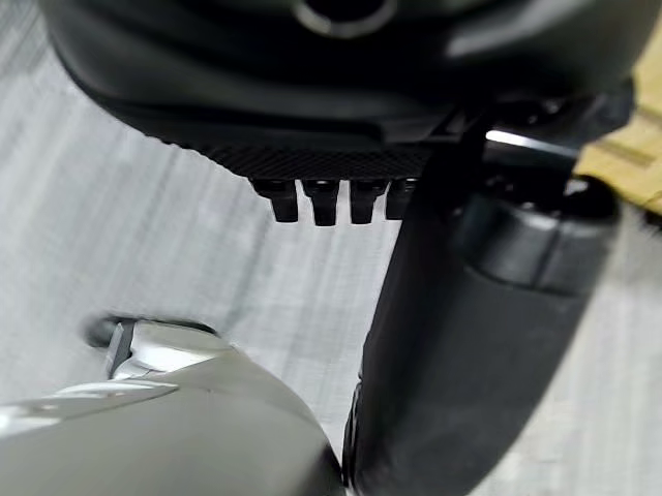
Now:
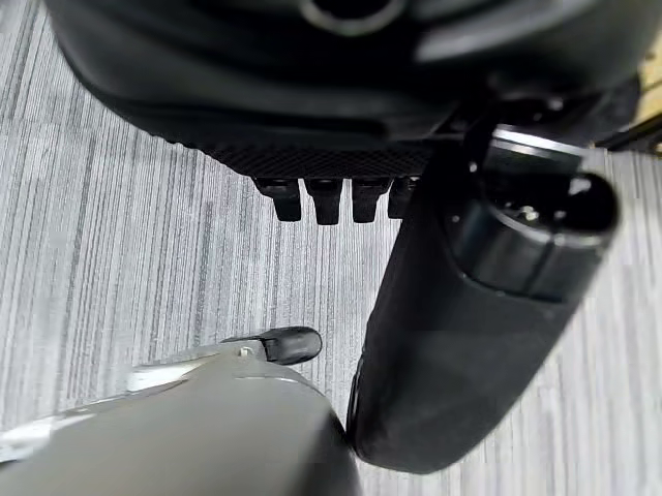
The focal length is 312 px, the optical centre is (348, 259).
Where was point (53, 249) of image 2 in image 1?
[124, 225]
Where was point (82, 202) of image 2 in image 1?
[159, 188]
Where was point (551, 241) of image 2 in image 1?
on the gripper
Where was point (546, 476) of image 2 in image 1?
out of view
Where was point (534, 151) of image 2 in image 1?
moved
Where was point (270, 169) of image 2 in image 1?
on the gripper
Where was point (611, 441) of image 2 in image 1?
out of view
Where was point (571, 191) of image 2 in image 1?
on the gripper
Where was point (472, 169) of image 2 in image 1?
on the gripper
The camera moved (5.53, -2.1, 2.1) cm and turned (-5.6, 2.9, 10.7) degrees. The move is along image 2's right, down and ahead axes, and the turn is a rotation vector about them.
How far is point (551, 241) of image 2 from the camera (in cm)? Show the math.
Match in image 1: it moves with the camera, so can't triangulate
Depth ≈ 4.0 cm
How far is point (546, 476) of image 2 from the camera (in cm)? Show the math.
Match in image 1: out of view, so can't triangulate
Depth ≈ 68.7 cm
